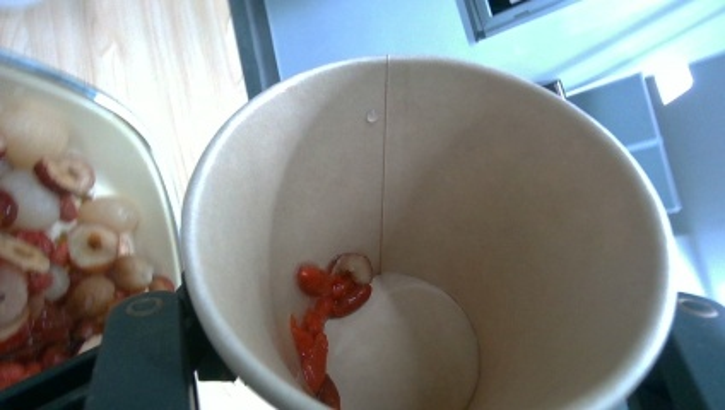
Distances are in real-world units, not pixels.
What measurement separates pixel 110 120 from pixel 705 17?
1917 mm

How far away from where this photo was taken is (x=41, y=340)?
11.8 centimetres

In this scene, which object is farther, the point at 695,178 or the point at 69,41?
the point at 695,178

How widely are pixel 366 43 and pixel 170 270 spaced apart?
153.9 centimetres

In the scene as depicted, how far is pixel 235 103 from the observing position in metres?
0.45

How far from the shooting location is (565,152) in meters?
0.09

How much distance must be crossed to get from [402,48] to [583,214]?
1519 mm

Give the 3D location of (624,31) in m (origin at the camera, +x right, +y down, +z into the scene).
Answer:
(0.976, -0.645, 1.360)

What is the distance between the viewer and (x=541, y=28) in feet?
4.19

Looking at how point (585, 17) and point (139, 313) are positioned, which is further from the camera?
point (585, 17)

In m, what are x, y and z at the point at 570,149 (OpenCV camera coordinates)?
(0.048, -0.013, 0.085)

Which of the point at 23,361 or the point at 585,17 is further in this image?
the point at 585,17

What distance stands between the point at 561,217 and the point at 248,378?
0.08m

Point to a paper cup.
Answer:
(515, 190)

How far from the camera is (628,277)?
2.68 inches

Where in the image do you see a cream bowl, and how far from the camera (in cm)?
(159, 212), 16.5 cm

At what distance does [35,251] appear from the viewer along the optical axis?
12.9cm

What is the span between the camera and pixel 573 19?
4.125 feet

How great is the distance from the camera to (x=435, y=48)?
1.41 meters
